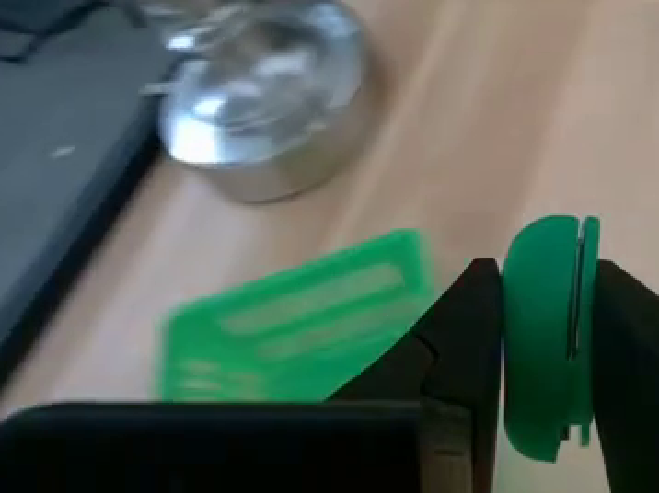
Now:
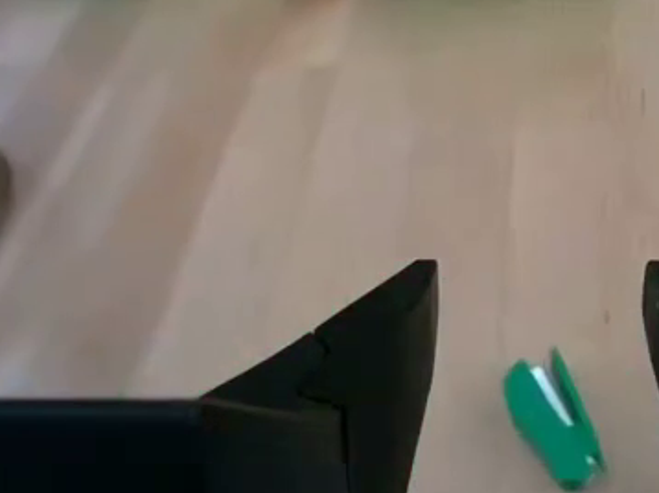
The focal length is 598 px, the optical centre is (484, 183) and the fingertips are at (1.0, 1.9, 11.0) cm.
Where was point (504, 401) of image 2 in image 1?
out of view
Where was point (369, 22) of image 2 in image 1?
out of view
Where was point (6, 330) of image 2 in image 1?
[393, 198]
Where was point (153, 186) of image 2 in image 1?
[506, 94]
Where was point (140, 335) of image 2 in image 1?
[507, 217]
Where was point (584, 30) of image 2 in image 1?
out of view
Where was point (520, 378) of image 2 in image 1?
out of view
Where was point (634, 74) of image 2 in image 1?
out of view
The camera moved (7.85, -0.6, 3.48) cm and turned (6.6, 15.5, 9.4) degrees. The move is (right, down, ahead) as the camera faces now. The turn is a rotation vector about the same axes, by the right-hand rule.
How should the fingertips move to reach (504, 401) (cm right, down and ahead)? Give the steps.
Same point in image 1: out of view, so can't triangulate
Estimated depth ≈ 20.3 cm
Right of the camera = (x - centre x) × depth / focal length = (504 - 484) × 20.3 / 598 = 0.7 cm
Down from the camera = (y - centre y) × depth / focal length = (401 - 183) × 20.3 / 598 = 7.4 cm
From the fingertips = (right, down, depth) - fingertips = (0.7, 7.4, 20.3) - (1.0, 1.9, 11.0) = (-0.3, 5.5, 9.3) cm
Is that point where the fingertips would close? no
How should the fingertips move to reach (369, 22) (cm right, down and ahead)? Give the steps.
Same point in image 1: out of view, so can't triangulate
Estimated depth ≈ 33.5 cm
Right of the camera = (x - centre x) × depth / focal length = (369 - 484) × 33.5 / 598 = -6.4 cm
Down from the camera = (y - centre y) × depth / focal length = (22 - 183) × 33.5 / 598 = -9.0 cm
From the fingertips = (right, down, depth) - fingertips = (-6.4, -9.0, 33.5) - (1.0, 1.9, 11.0) = (-7.4, -10.9, 22.5) cm
Is that point where the fingertips would close? no
